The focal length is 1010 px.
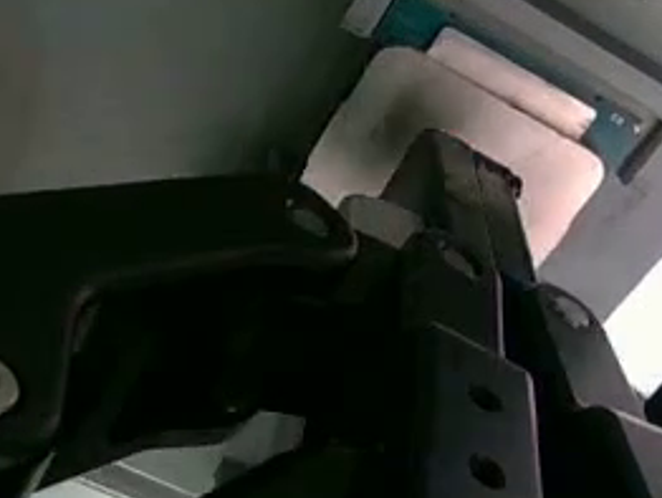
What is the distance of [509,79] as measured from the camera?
155 mm

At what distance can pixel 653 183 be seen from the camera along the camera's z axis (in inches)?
6.79

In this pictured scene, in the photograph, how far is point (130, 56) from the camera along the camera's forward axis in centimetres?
17.0

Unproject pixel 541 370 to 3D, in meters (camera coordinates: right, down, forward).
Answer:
(0.025, 0.014, 0.118)

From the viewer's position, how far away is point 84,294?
89 mm

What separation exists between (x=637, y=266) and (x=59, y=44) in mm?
111

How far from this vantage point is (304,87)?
0.171 meters

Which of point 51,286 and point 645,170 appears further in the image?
point 645,170

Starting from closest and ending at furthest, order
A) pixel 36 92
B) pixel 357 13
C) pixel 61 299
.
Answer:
pixel 61 299, pixel 357 13, pixel 36 92

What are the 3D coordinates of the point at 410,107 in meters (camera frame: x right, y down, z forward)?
(0.013, -0.022, 0.156)

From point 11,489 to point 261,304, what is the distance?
4.3 cm

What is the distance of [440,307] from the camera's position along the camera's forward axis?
11.4 cm

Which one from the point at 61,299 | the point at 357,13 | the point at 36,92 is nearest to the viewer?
the point at 61,299

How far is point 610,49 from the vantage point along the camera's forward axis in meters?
0.155

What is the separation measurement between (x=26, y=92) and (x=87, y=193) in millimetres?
80

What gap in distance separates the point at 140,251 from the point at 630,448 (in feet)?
0.169

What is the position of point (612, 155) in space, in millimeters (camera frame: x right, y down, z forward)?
(46, -15, 161)

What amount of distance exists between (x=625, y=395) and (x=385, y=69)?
2.49 inches

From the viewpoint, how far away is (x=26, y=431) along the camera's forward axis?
7.3cm

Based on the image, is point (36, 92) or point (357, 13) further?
point (36, 92)

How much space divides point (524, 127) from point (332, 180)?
0.032 meters

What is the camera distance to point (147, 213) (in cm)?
10.4

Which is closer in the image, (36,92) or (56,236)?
(56,236)
